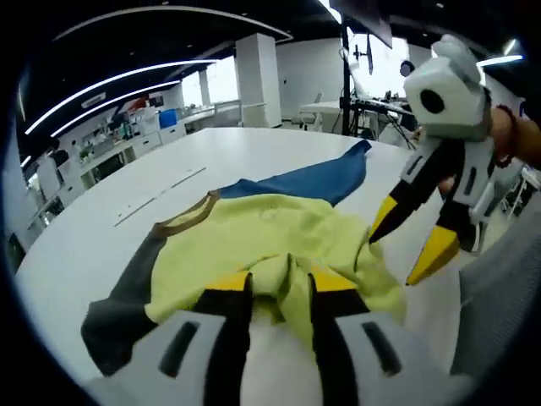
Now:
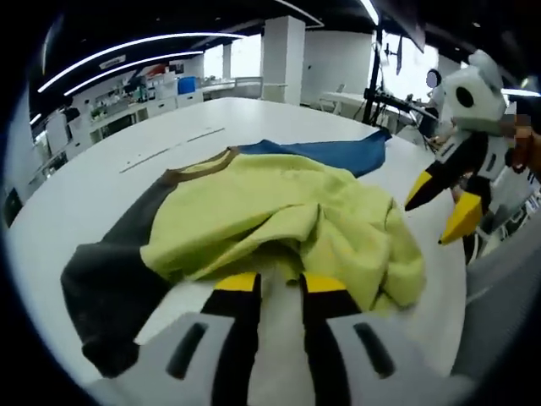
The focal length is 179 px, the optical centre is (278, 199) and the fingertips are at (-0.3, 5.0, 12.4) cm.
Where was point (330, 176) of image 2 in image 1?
[306, 212]
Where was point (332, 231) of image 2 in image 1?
[303, 280]
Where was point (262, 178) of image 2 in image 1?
[242, 223]
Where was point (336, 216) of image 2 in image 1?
[308, 263]
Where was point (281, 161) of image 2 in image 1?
[258, 202]
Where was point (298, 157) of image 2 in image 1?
[275, 196]
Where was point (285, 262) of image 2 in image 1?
[266, 307]
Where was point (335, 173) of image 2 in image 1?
[311, 208]
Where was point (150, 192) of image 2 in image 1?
[144, 248]
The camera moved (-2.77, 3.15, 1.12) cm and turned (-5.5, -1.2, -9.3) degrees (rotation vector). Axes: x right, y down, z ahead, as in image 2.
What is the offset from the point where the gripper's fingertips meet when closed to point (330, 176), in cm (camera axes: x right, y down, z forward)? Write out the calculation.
In image 1: (306, 212)
Lens distortion: small
Without the rotation = (306, 212) rotated by (5.5, 1.2, 9.3) degrees = (309, 200)
Shift in y = 200 - 176 = 24 px
Pixels from centre = 200 - 199 = 1 px
Depth = (focal length × move down - pixels from centre × move ahead) / shift = (179 × 3.15 - 1 × 1.12) / 24 = (563.85 - 1.12) / 24 = 562.73 / 24 = 23.4 cm
Right of the camera ≈ 7.2 cm
Down from the camera ≈ -3.2 cm
From the fingertips = (right, down, depth) - fingertips = (7.2, -3.2, 23.4) - (-0.3, 5.0, 12.4) = (7.5, -8.2, 11.0) cm
Between the fingers? no
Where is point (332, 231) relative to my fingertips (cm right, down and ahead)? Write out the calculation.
In image 1: (303, 280)
Lens distortion: small
Without the rotation = (303, 280) rotated by (5.5, 1.2, 9.3) degrees = (294, 263)
Shift in x = 294 - 332 = -38 px
Pixels from centre = 294 - 278 = 16 px
Depth = (focal length × move right - pixels from centre × move ahead) / shift = (179 × (-2.77) - 16 × 1.12) / (-38) = (-495.83 - 17.92) / (-38) = -513.75 / (-38) = 13.5 cm
Right of the camera ≈ 4.3 cm
Down from the camera ≈ 2.5 cm
From the fingertips = (right, down, depth) - fingertips = (4.3, 2.5, 13.5) - (-0.3, 5.0, 12.4) = (4.6, -2.5, 1.1) cm
Between the fingers? no
